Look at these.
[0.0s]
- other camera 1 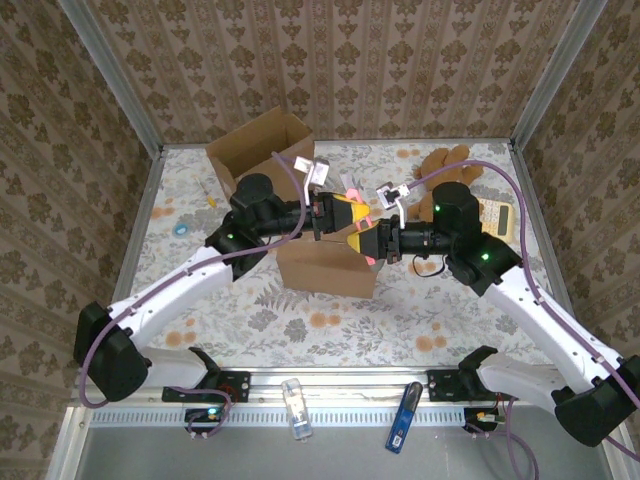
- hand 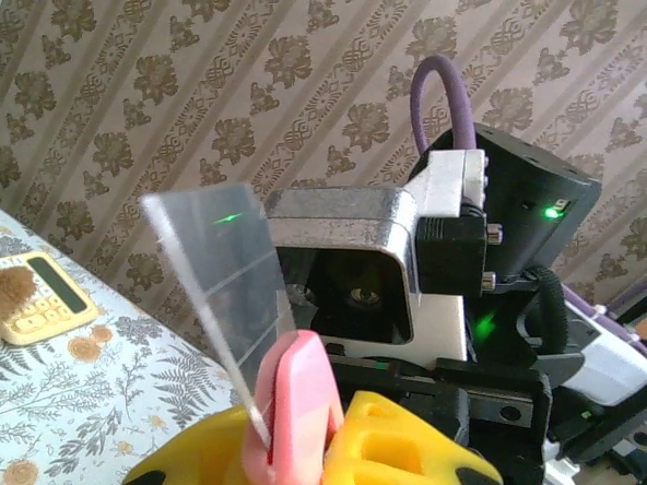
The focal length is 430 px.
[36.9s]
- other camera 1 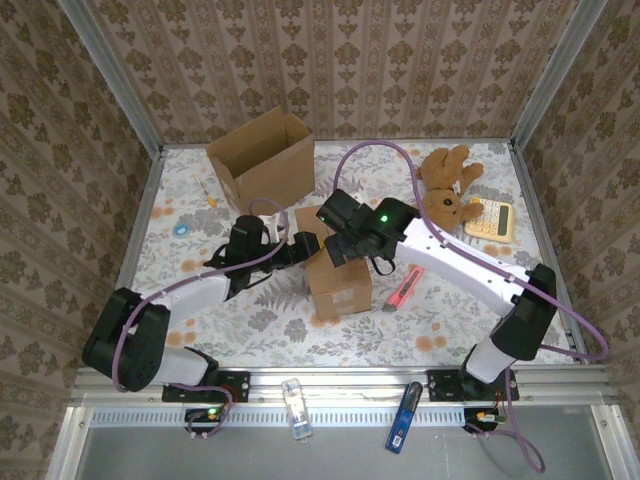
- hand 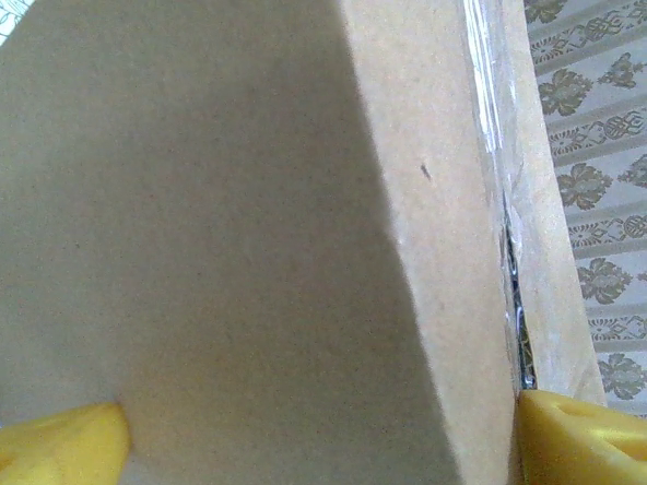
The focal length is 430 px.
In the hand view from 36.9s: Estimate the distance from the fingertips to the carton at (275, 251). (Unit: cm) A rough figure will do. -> 5 cm
